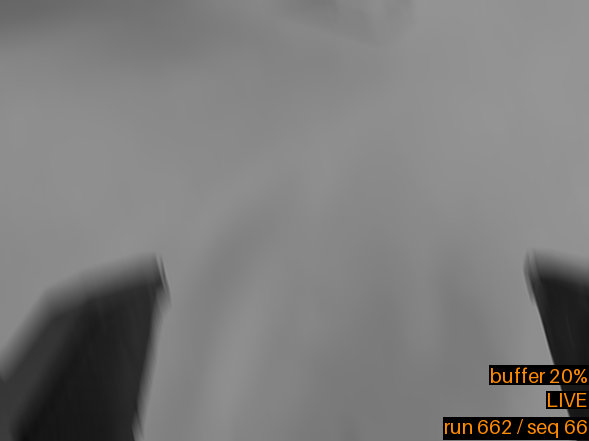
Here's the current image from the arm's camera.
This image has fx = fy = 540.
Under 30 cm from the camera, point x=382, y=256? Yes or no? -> Yes.
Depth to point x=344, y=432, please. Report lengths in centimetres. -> 15.3 cm.
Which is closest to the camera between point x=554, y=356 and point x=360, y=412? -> Point x=554, y=356.
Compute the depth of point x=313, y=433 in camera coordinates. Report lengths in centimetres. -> 15.2 cm.
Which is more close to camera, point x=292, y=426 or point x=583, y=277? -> Point x=583, y=277.
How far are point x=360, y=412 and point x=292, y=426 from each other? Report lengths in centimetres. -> 2.1 cm.
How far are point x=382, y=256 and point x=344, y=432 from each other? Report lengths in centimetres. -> 7.1 cm.
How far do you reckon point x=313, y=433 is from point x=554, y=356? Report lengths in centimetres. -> 8.2 cm.
